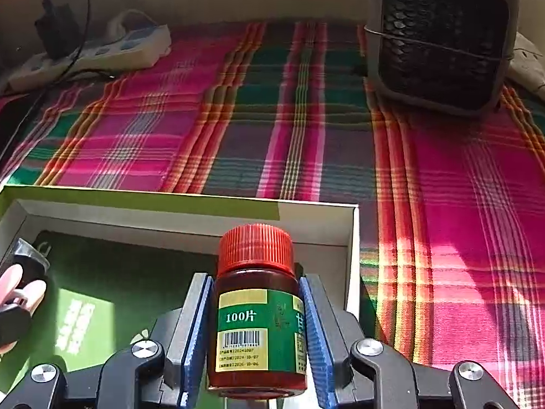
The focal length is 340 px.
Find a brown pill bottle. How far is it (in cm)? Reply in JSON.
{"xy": [256, 315], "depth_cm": 9.6}
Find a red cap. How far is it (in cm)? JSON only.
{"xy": [250, 245], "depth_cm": 11.5}
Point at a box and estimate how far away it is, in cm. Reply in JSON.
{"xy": [96, 250], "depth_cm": 19.8}
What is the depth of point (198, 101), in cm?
29.3
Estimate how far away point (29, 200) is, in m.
0.210
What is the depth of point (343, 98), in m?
0.273
